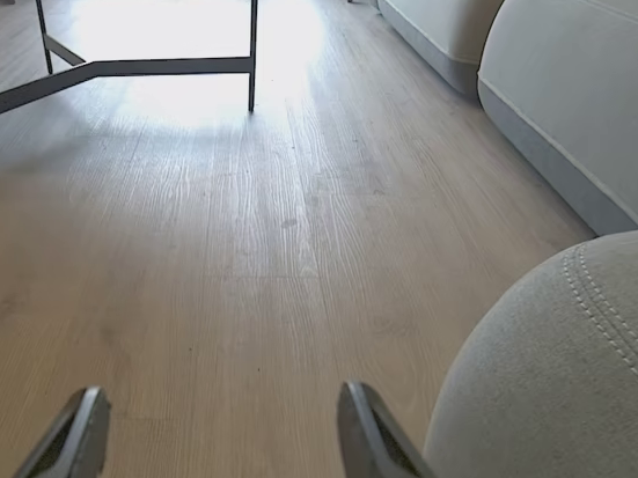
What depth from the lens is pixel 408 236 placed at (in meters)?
0.987

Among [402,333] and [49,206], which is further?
[49,206]

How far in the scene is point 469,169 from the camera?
121.9 centimetres

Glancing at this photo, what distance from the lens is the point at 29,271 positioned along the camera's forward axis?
32.39 inches

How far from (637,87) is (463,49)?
67.3 cm

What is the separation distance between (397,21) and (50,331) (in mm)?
1667

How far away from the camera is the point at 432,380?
698 mm

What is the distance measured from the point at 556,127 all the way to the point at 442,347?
0.508m

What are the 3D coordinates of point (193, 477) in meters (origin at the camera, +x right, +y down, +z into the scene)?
(-0.123, 0.241, 0.544)

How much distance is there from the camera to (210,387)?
653mm

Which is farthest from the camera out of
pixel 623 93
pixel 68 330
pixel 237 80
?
pixel 237 80

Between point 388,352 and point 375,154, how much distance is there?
61.2 cm

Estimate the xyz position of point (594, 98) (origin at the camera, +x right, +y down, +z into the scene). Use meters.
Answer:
(0.409, -0.206, 0.968)

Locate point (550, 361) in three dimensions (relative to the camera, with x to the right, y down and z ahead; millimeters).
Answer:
(111, 61, 294)

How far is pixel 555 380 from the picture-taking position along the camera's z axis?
28.6 cm

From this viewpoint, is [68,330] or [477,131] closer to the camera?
[68,330]

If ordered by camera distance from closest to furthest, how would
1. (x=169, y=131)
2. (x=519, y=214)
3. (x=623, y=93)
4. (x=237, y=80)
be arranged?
(x=623, y=93) → (x=519, y=214) → (x=169, y=131) → (x=237, y=80)

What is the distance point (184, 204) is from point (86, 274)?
261 millimetres

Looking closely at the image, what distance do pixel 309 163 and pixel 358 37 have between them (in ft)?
3.437

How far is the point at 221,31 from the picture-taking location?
2.095 meters

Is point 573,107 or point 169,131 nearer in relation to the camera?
point 573,107

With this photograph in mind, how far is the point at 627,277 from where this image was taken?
0.298 m

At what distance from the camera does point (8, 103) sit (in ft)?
3.843
